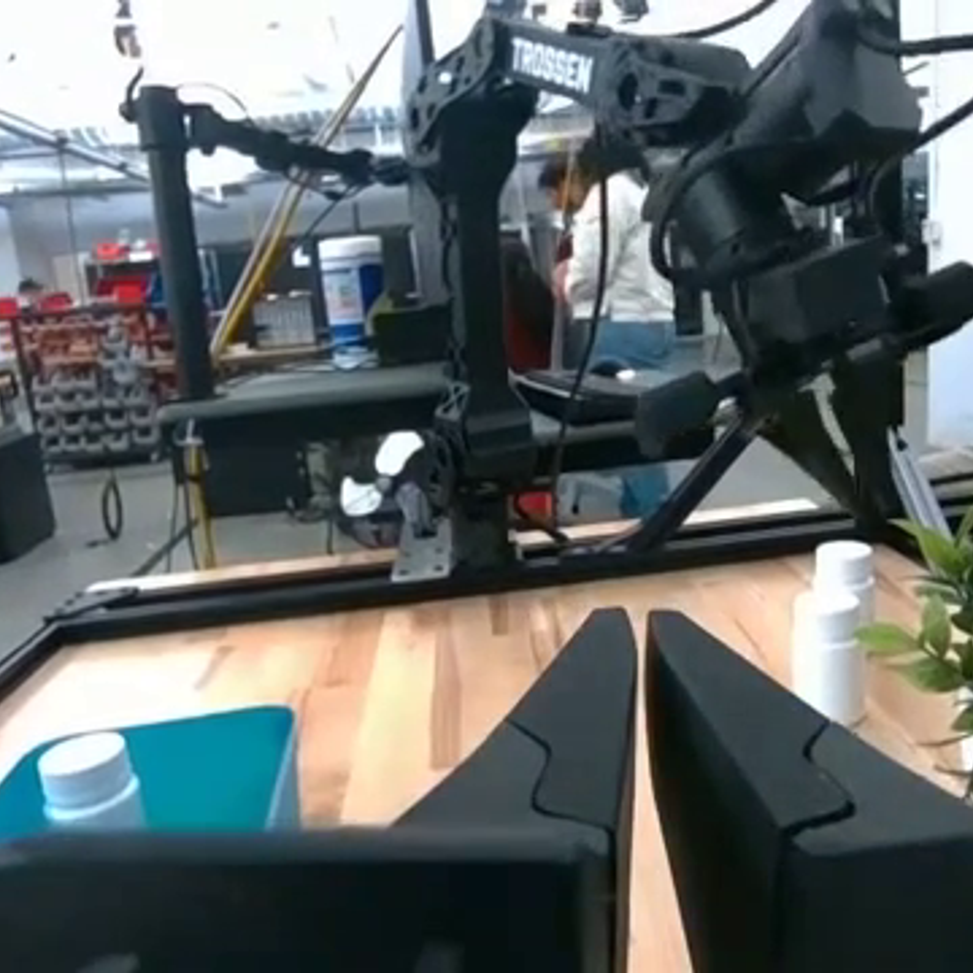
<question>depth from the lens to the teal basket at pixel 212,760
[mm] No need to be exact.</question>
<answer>433 mm</answer>
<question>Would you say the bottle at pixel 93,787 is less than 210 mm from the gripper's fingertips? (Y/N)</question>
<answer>N</answer>
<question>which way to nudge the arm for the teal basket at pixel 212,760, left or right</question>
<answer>left</answer>
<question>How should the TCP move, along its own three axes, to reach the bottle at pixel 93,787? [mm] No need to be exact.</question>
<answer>left 220 mm, down 200 mm, forward 224 mm</answer>
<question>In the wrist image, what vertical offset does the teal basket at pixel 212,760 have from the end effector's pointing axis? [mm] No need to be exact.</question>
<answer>down 216 mm</answer>
